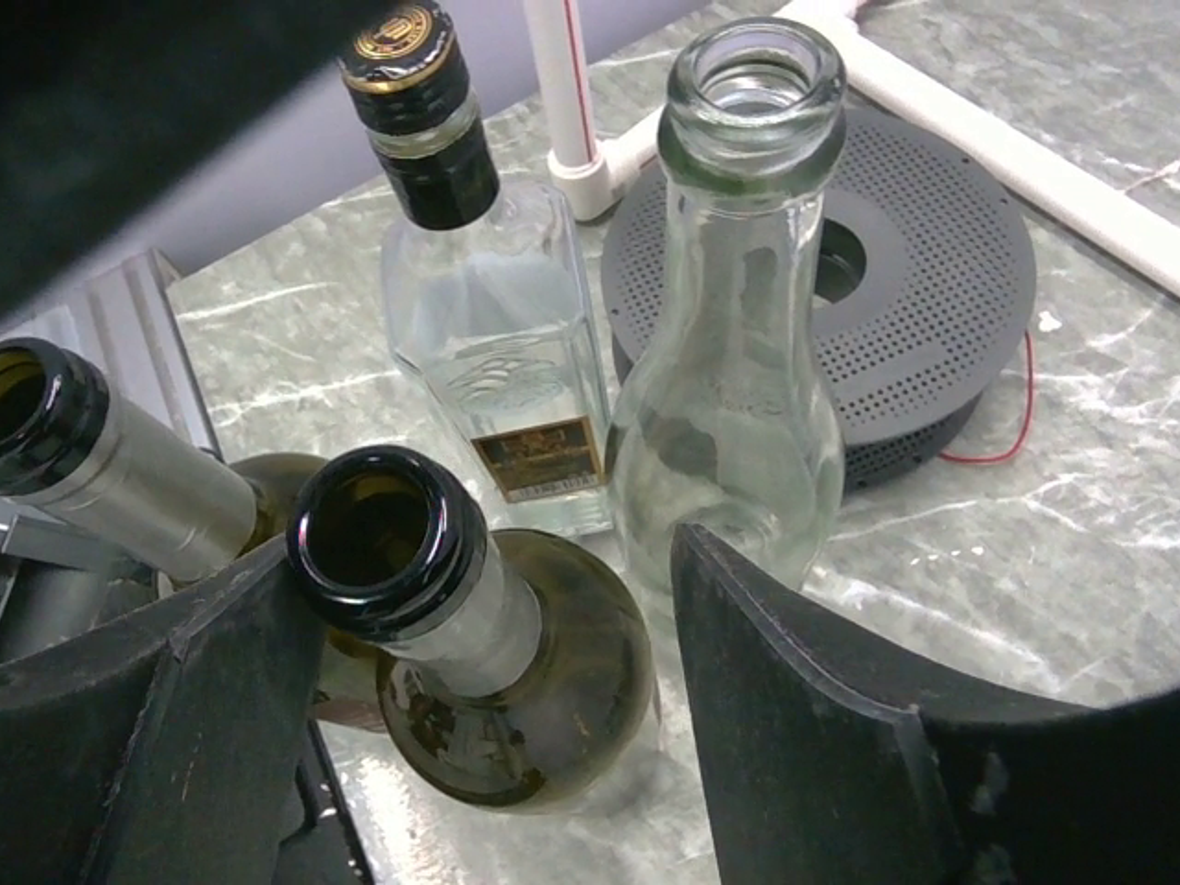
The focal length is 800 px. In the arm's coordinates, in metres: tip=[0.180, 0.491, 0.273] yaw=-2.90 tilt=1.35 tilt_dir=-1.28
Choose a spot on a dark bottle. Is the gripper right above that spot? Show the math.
Dark bottle: pixel (496, 613)
Going straight down, the gripper lands at: (500, 539)
Offset right in the image ≈ 0.000 m
Offset up in the image ≈ -0.013 m
Image right, in the arm's axes = (cos(yaw), sin(yaw)) = (cos(-2.90), sin(-2.90)) = (-0.971, -0.239)
Image up, in the arm's axes = (-sin(yaw), cos(yaw)) = (0.239, -0.971)
Move = offset right * image right + offset up * image up = 0.000 * (-0.971, -0.239) + (-0.013) * (0.239, -0.971) = (-0.003, 0.013) m
Target = tip + move = (0.180, 0.491) + (-0.003, 0.013) = (0.177, 0.504) m
Length of the move = sqrt((-0.003)^2 + 0.013^2) = 0.013 m
Lined up (within 0.02 m)? 0.013 < 0.02, so yes
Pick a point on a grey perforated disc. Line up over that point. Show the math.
Grey perforated disc: pixel (920, 332)
Going straight down, the gripper lands at: (500, 539)
Offset right in the image ≈ 0.146 m
Offset up in the image ≈ 0.157 m
Image right, in the arm's axes = (cos(yaw), sin(yaw)) = (cos(-2.90), sin(-2.90)) = (-0.971, -0.239)
Image up, in the arm's axes = (-sin(yaw), cos(yaw)) = (0.239, -0.971)
Move = offset right * image right + offset up * image up = 0.146 * (-0.971, -0.239) + 0.157 * (0.239, -0.971) = (-0.104, -0.187) m
Target = tip + move = (0.180, 0.491) + (-0.104, -0.187) = (0.076, 0.304) m
Length of the move = sqrt((-0.104)^2 + (-0.187)^2) = 0.214 m
Lined up before the move (within 0.02 m)? 0.214 >= 0.02, so no
